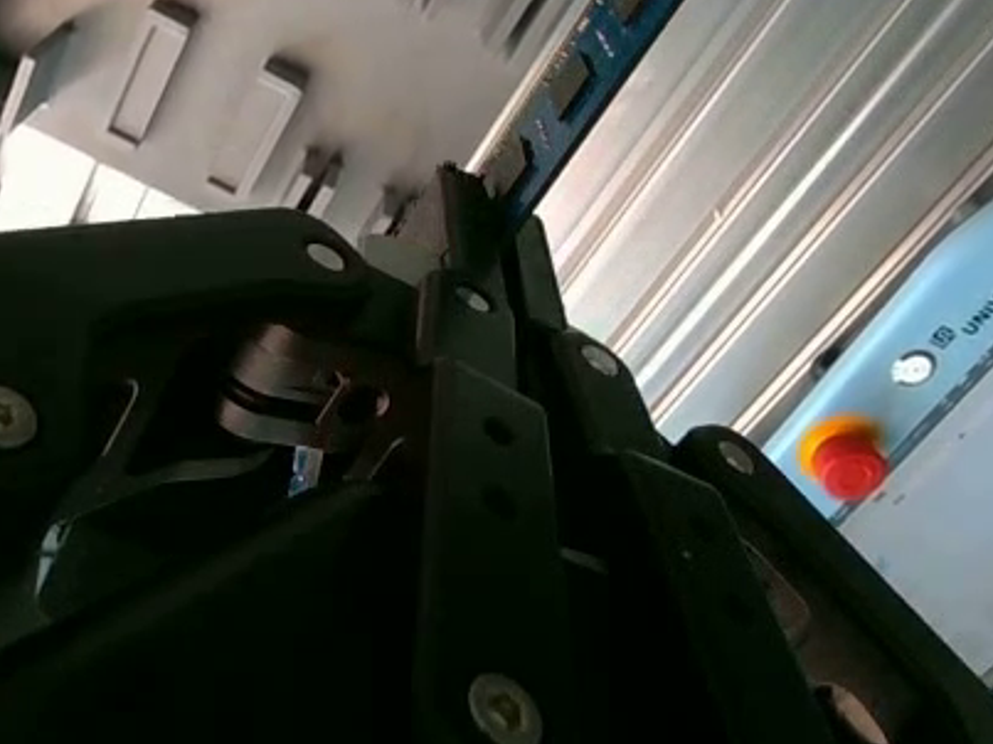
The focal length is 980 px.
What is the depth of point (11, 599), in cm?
7.5
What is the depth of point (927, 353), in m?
0.41
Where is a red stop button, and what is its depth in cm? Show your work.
Position in the image: (846, 464)
Opposite edges: (832, 436), (866, 496)
Span in the image = √((866 - 832)² + (496 - 436)²) = 69 px
Real span ≈ 3.0 cm
Distance from the camera = focal length × real span / span in the image = 980 × 3.0 / 69 = 42.6 cm
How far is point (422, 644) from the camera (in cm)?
7.0
